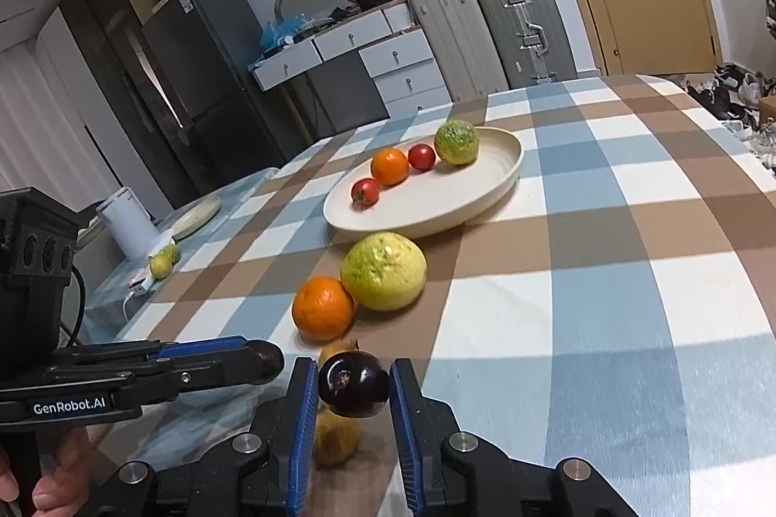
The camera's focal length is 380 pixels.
[request] Where along the depth axis is the cream plate at column 445, row 191, counting from the camera, in inches?
[reply] 13.2 inches.
[request] Before I pick it up, is the big yellow-green fruit at column 383, row 271 wider than 1 inch? (Y/N)
[reply] Y.
[request] Please determine how far apart the big yellow-green fruit at column 383, row 271 and the green-yellow fruit at column 455, row 141 are. [inches]
[reply] 7.6 inches.
[request] how far the dark purple fruit at column 352, row 380 from the cream plate at column 445, row 191
[inches]
[reply] 10.3 inches.
